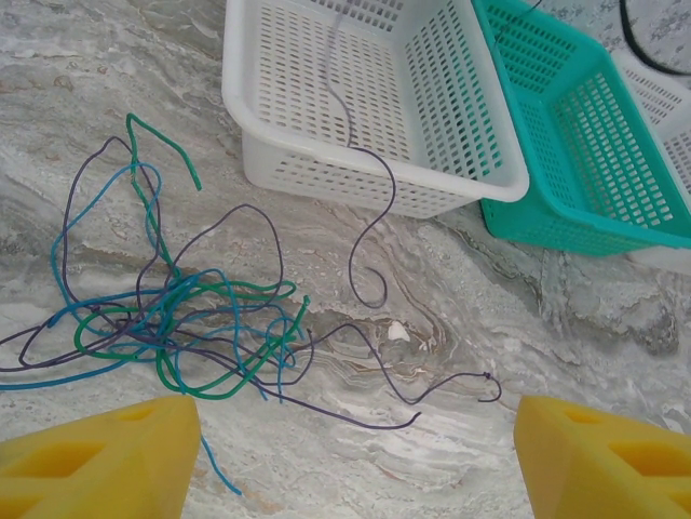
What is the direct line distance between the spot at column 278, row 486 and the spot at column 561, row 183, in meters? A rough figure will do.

Approximately 0.54 m.

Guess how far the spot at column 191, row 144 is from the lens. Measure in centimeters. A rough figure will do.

Maybe 36 cm.

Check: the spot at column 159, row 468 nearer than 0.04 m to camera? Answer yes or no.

no

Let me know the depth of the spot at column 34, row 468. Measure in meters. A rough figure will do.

The spot at column 34, row 468 sits about 0.07 m away.

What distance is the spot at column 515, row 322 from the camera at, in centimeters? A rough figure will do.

The depth is 44 cm.

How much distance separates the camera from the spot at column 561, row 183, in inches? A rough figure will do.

23 in from the camera.

